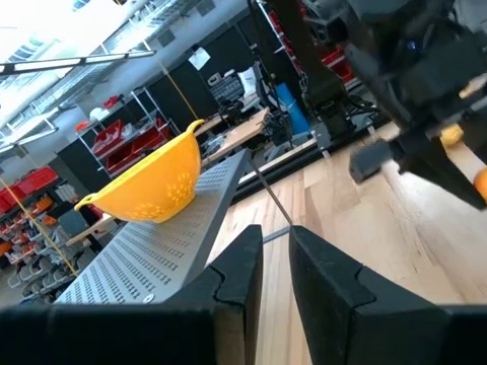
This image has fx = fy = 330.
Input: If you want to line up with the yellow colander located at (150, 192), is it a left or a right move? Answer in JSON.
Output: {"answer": "left"}
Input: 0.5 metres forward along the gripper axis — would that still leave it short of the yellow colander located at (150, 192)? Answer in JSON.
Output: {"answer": false}
